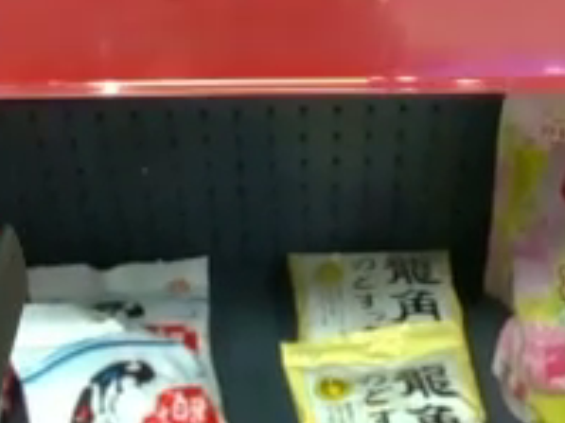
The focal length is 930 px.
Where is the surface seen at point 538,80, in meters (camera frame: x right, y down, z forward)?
(0.083, -0.042, 0.305)

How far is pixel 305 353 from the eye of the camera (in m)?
0.670

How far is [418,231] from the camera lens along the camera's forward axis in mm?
751

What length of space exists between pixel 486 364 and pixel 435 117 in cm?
18.6

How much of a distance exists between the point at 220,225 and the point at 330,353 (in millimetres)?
144

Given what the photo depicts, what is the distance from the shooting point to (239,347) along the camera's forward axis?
692mm

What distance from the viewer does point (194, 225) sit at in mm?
742

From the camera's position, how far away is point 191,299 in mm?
719

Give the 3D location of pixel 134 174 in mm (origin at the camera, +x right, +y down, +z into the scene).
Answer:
(-110, -25, 712)

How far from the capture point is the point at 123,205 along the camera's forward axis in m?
0.729

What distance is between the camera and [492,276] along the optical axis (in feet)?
2.370

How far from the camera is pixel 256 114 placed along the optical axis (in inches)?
27.01

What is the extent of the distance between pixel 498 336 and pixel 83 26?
48.8cm

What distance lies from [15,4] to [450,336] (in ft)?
1.521

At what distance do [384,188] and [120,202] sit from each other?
20.3 cm

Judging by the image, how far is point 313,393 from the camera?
0.640 metres

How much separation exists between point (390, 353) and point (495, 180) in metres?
0.146

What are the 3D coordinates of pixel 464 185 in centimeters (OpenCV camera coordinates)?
(14.2, -1.8, 72.4)
